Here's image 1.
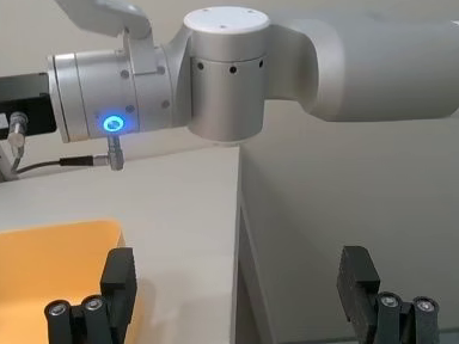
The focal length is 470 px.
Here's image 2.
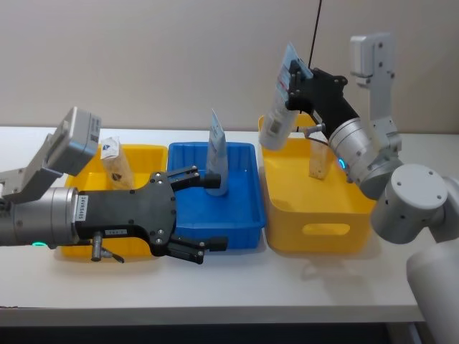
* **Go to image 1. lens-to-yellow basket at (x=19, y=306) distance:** 0.609 m
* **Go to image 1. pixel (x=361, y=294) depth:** 0.157 m
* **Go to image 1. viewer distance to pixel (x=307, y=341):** 1.318 m
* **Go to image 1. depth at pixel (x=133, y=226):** 0.754 m
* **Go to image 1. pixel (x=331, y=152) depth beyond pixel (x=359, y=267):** 0.804 m
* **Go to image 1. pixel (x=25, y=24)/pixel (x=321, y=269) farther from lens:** Pixel (x=321, y=269)
